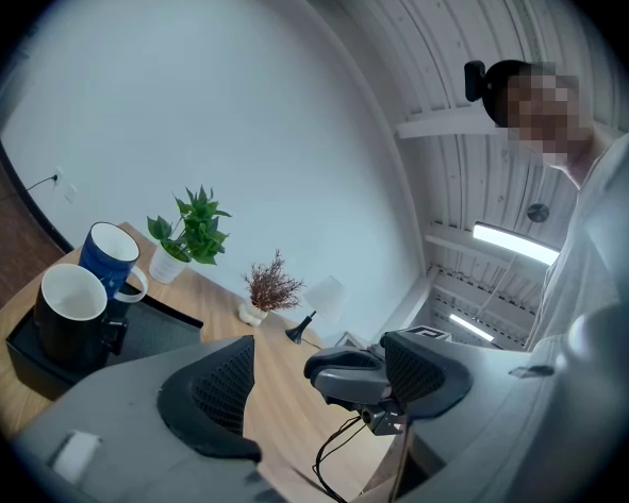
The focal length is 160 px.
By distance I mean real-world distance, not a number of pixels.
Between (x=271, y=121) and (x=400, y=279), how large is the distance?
2.505 m

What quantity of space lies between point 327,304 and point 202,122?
1.260 m

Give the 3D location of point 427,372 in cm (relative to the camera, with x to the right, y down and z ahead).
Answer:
(4.8, 5.1, 5.0)

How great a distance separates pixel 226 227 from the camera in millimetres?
963

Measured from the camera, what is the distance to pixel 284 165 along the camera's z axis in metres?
1.029

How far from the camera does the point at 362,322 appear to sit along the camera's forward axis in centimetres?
209.9

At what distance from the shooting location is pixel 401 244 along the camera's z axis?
2008 mm

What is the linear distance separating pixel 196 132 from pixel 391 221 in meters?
1.950

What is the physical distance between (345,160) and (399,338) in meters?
1.440

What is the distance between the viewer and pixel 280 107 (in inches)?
34.69

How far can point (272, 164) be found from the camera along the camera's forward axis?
0.992 m

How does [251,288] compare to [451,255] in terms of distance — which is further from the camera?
[451,255]

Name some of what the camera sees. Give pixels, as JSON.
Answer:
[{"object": "blue cup", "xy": [111, 257]}]

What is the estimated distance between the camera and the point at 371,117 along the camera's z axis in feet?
4.046

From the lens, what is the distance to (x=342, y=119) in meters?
1.111

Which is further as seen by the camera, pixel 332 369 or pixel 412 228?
pixel 412 228

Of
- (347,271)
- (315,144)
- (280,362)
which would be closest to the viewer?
(280,362)

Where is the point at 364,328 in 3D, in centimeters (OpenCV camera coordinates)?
(73.6, 113.2, 218.5)
